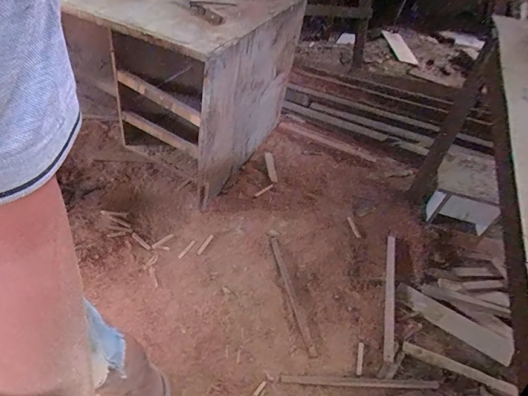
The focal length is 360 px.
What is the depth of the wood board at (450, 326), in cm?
127.0
